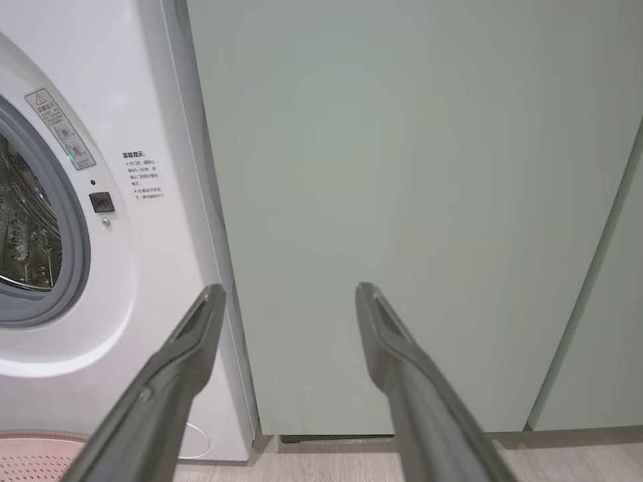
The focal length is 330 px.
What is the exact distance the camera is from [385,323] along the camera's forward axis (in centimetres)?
9.2

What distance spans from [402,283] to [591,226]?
0.21m

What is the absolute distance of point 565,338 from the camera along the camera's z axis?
0.45 meters

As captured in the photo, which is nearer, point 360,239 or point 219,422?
point 360,239

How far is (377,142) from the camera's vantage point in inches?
13.15

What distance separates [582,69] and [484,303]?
0.836 feet

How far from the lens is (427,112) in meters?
0.33

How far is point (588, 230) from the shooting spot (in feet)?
1.27

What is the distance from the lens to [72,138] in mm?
321

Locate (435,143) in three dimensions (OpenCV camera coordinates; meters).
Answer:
(0.110, -0.094, 0.338)

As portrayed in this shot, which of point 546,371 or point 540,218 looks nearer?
point 540,218

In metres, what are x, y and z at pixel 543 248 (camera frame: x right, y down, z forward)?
(0.250, 0.009, 0.392)

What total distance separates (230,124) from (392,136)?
0.513ft

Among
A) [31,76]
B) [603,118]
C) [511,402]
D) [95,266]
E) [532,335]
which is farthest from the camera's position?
[511,402]

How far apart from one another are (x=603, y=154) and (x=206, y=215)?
0.41 meters

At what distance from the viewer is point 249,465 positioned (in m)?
0.55

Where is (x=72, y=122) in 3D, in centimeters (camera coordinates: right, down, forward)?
(-25.3, -12.1, 31.5)

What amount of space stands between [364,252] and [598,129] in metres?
0.25

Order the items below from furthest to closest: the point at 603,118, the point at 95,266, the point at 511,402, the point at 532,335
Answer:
the point at 511,402, the point at 532,335, the point at 95,266, the point at 603,118

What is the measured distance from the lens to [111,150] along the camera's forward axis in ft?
1.01

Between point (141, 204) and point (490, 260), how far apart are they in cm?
39.2

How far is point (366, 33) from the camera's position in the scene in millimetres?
297

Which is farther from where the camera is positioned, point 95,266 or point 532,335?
point 532,335
